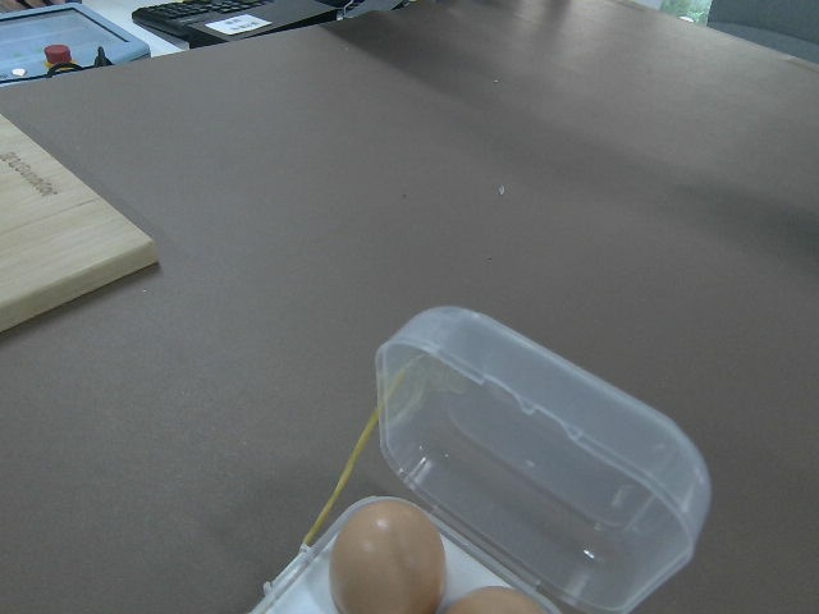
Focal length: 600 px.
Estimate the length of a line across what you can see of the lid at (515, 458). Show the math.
Actual size ≈ 10.2 cm
Opposite edges: (378, 382), (690, 556)
Size in pixels = sqrt((690 - 378)^2 + (556 - 382)^2) = 357 px
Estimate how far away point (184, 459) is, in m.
0.283
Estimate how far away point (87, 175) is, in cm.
44.8
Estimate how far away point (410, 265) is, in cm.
41.3
